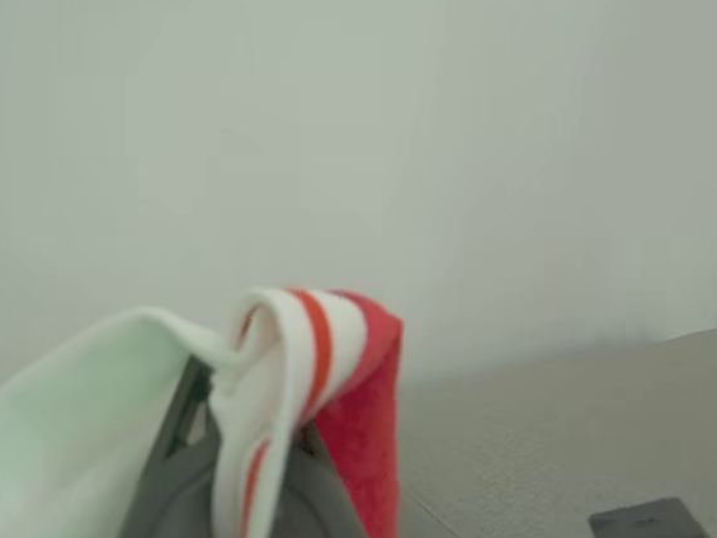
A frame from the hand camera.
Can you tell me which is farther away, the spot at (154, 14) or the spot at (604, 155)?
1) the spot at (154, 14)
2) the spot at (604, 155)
2
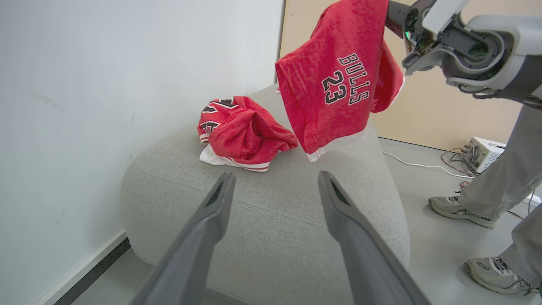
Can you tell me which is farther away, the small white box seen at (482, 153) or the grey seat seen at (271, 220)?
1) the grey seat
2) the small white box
2
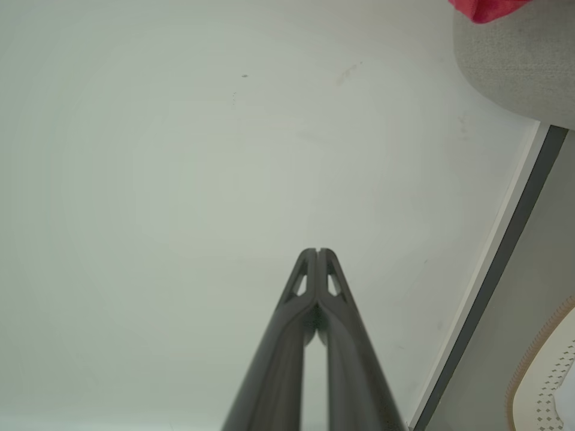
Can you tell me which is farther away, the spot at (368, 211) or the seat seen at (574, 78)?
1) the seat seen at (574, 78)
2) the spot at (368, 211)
2
